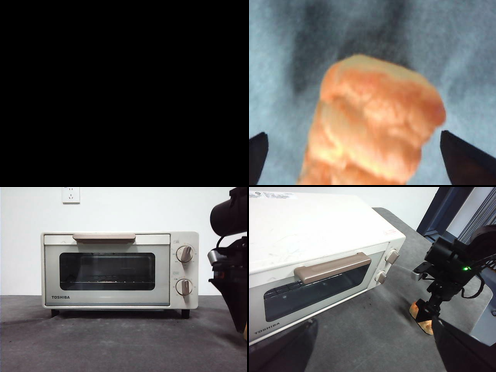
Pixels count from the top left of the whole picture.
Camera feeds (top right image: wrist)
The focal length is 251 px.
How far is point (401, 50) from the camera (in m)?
0.13
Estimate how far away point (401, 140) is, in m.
0.10
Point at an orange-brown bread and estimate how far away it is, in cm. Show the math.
Location: (372, 131)
Opposite edges: (309, 130), (420, 158)
Apparent size = sqrt((420 - 309)**2 + (158 - 130)**2) = 114 px
Real size ~ 5.2 cm
Distance from the camera = focal length * real size / apparent size = 251 * 5.2 / 114 = 11.4 cm
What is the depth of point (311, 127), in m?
0.12
